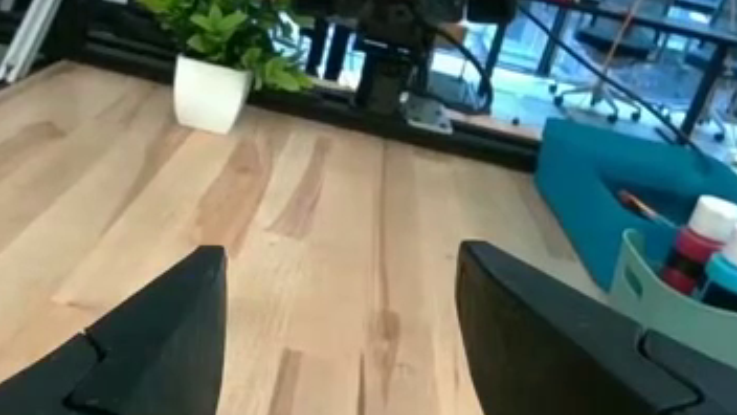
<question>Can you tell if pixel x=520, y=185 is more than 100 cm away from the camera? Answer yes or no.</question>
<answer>no</answer>
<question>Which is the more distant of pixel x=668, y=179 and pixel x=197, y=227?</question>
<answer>pixel x=668, y=179</answer>
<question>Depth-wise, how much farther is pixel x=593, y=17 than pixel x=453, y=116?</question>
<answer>approximately 391.6 cm</answer>
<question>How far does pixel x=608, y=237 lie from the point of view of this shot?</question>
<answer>approximately 55.7 cm</answer>
